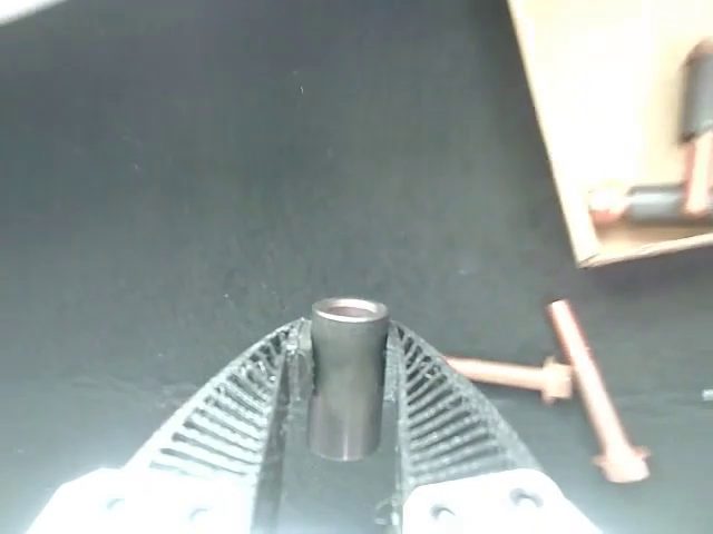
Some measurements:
Q: Does point (621, 287) appear deeper in the image than the dark metal sleeve located at (348, 373)? Answer in JSON.
A: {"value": true}
Q: Could you work out the distance between the dark metal sleeve located at (348, 373) and point (677, 367)? In cm, please. Answer in JSON.
A: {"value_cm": 16.7}
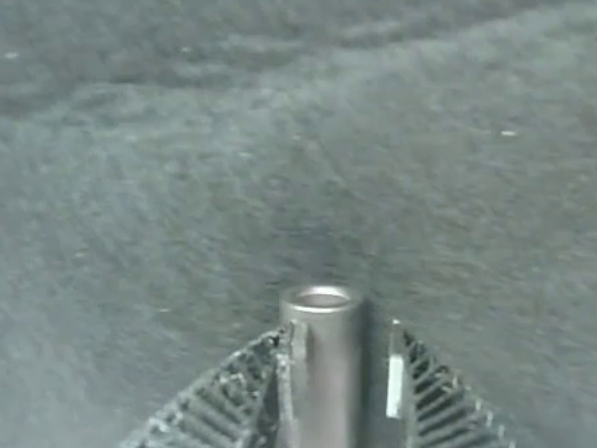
Q: Does point (335, 317) appear deeper in the image than point (8, 256)? Answer in JSON.
A: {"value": false}
Q: Could you work out the distance between point (565, 167) and point (8, 256)? In cm, please. Answer in JSON.
A: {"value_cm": 16.0}
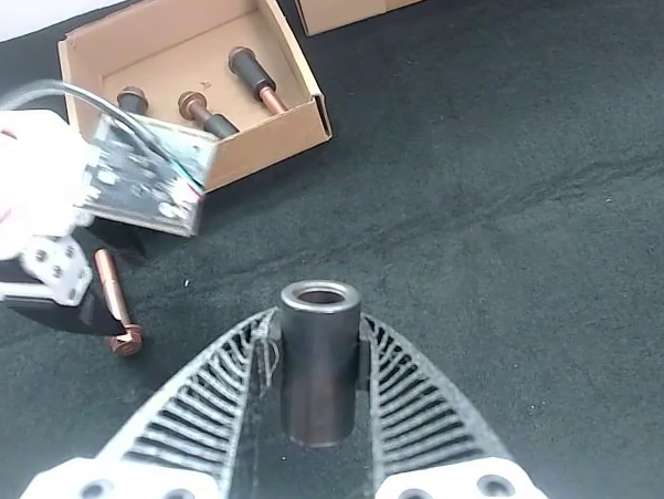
Q: Does point (227, 35) appear deeper in the image than the cardboard box located at (269, 145)? Answer in JSON.
A: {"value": true}
Q: Could you work out the distance between the upright sleeve located at (319, 372) and the cardboard box located at (269, 145)? In cm, please. Answer in JSON.
A: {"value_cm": 21.9}
